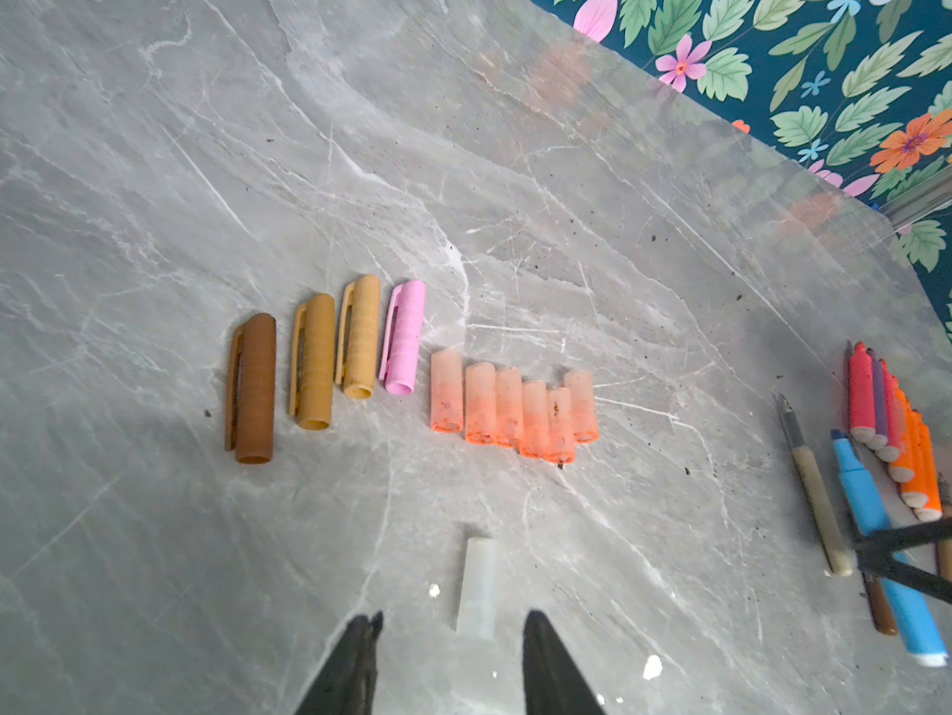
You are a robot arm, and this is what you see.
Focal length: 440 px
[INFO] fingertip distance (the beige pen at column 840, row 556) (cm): 33
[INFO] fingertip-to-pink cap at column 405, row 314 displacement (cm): left: 3, up: 2, forward: 14
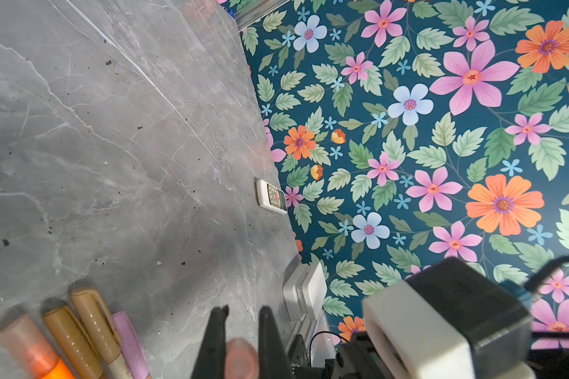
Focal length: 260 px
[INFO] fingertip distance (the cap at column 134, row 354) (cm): 17
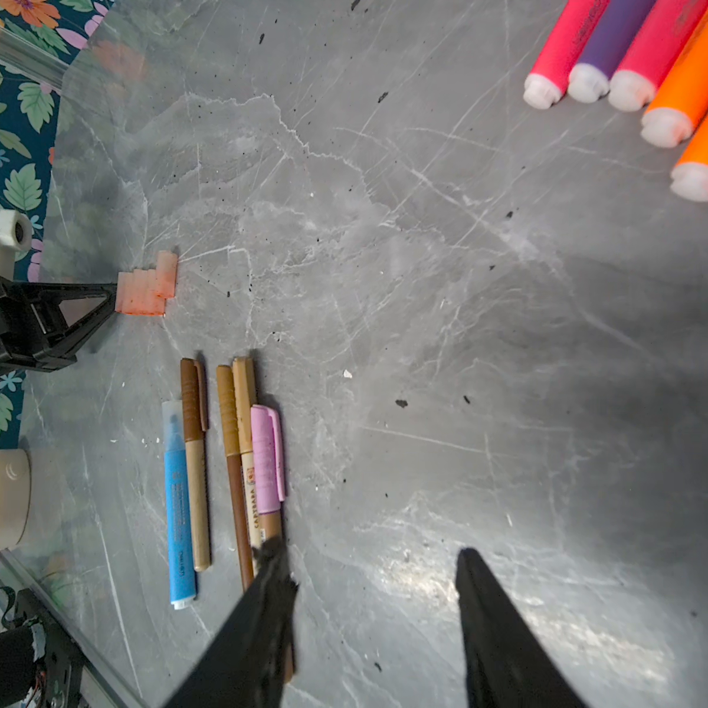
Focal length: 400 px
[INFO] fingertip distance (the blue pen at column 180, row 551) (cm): 23
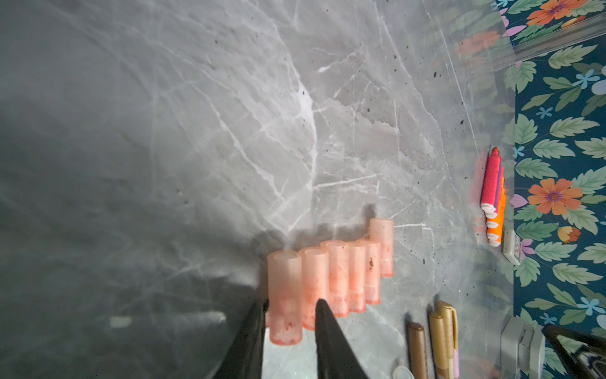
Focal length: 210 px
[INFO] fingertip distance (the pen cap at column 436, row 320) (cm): 19
